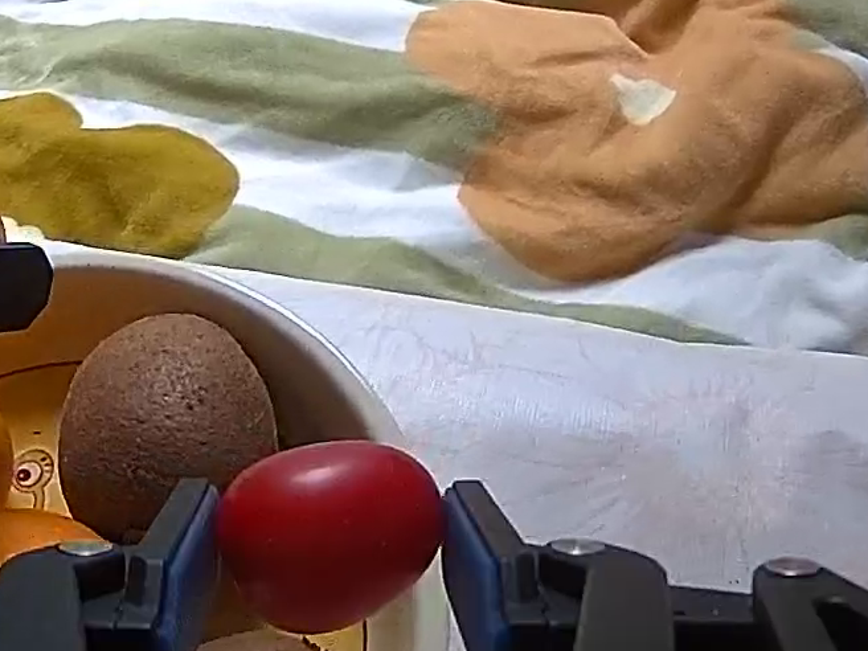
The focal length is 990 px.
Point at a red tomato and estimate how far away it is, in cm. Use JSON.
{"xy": [326, 528], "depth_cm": 13.1}
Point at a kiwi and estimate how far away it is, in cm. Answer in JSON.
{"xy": [164, 402], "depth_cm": 21.6}
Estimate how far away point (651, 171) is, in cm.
50.9
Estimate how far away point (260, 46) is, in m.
0.605
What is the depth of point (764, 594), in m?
0.084
